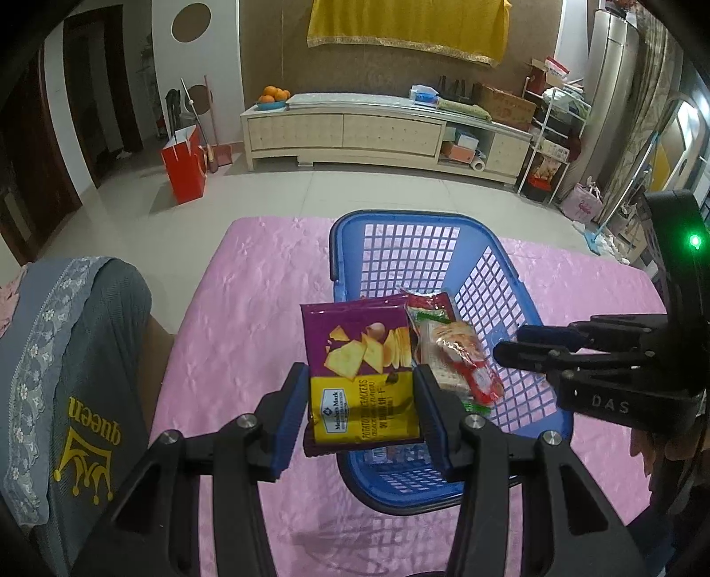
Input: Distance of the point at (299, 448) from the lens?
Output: 0.24 m
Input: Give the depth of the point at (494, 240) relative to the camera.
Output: 0.27 m
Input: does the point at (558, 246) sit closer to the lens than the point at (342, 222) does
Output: no
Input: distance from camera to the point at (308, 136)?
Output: 1.30 m
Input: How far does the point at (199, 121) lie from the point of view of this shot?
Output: 1.34 m
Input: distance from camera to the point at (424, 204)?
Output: 1.30 m
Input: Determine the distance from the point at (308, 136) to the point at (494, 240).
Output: 1.40 m
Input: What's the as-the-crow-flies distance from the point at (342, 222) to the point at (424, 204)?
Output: 1.16 m
